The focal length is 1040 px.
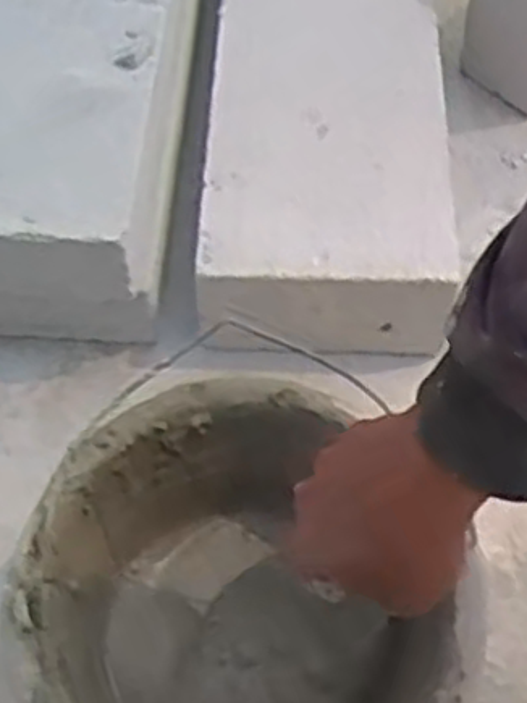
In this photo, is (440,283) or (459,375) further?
(440,283)

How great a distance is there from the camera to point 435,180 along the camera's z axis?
838mm

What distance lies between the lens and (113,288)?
2.549ft

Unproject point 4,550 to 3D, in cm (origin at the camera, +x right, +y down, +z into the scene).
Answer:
(-18.4, 14.0, 75.2)

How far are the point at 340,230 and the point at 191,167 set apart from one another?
0.135 m

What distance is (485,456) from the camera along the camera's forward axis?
0.405 meters

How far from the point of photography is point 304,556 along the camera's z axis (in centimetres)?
49.5

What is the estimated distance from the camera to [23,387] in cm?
82.7

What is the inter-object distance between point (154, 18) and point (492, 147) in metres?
0.334

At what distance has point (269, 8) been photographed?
3.112 feet

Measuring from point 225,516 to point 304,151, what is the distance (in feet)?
0.988

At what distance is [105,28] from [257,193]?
0.189m

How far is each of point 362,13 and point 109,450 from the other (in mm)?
586

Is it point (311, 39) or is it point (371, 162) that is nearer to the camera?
point (371, 162)

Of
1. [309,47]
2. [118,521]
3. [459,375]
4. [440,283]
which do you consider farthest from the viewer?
[309,47]

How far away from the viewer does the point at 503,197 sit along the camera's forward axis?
3.062 feet

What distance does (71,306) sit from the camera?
2.644 ft

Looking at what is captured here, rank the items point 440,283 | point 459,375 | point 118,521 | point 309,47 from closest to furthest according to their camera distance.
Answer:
point 459,375 < point 118,521 < point 440,283 < point 309,47

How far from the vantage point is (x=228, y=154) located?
2.707 ft

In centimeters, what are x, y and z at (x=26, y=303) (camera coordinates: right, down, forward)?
(-18.1, -3.8, 80.0)

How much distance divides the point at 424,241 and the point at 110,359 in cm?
26.6

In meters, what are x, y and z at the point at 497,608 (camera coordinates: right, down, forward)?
(0.161, 0.177, 0.722)

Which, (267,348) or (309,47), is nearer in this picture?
(267,348)
